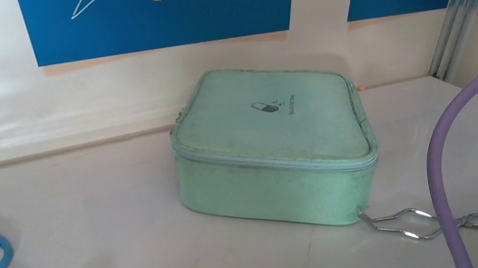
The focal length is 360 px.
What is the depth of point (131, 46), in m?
0.542
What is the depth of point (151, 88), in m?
0.586
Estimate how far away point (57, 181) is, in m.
0.489
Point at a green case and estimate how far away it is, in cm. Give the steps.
Location: (278, 146)
Opposite edges: (171, 136), (377, 152)
Apparent size = sqrt((377 - 171)^2 + (152 - 136)^2) = 207 px
Physical size: about 21.7 cm
Depth = focal length * physical size / apparent size = 360 * 21.7 / 207 = 37.7 cm
